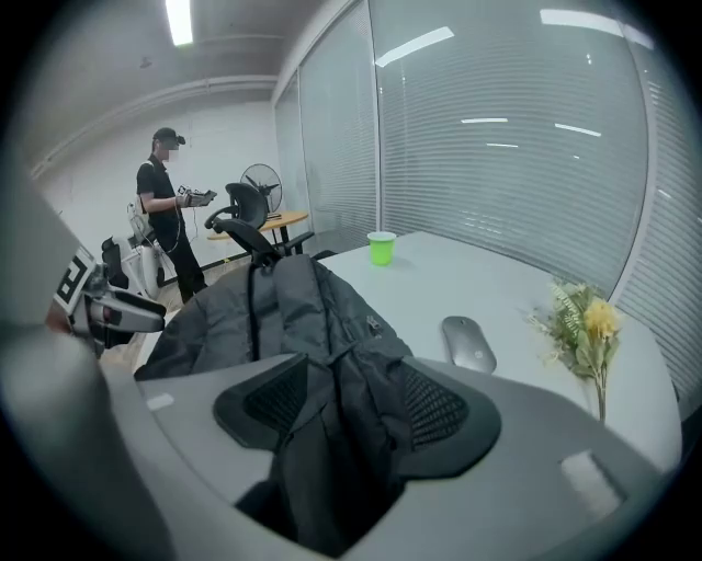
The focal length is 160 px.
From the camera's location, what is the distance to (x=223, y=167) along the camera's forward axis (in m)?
1.799

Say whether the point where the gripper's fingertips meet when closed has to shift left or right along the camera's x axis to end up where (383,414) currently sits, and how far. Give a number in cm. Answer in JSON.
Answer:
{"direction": "right", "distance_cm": 3.0}

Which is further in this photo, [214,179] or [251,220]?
[214,179]

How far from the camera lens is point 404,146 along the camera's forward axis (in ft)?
2.097

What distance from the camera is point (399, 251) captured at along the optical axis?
1.705ft

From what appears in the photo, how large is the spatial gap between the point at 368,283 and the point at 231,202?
618mm

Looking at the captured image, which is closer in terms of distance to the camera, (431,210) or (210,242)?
(431,210)

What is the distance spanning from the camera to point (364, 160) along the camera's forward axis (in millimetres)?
856

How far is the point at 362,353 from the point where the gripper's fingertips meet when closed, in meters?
0.057

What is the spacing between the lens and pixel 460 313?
254mm

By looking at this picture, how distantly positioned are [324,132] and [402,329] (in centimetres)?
149.3

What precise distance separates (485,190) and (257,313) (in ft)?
2.466

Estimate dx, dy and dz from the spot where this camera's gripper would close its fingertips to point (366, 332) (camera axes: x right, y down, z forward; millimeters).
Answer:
(23, 13, 82)

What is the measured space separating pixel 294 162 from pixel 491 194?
199.8 centimetres

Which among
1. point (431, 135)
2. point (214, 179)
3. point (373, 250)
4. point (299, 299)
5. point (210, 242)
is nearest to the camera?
point (299, 299)

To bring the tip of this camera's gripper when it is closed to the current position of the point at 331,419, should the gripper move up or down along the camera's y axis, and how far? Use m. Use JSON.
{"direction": "down", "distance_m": 0.055}

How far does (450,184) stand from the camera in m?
0.556

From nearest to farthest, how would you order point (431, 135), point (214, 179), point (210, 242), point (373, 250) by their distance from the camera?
point (373, 250)
point (431, 135)
point (214, 179)
point (210, 242)

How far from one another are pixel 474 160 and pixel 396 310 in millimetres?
620

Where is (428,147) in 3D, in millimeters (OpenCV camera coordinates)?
(316, -544, 558)

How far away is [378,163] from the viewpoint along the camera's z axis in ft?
2.529

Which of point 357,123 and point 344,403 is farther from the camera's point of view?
point 357,123

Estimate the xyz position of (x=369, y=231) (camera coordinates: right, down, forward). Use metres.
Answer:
(0.103, -0.289, 1.048)

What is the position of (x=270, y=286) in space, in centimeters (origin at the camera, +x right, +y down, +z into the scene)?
(-14.0, 1.7, 26.3)

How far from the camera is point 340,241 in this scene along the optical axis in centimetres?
138.3

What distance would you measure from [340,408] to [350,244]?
47.57 inches

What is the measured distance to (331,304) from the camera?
22.1 cm
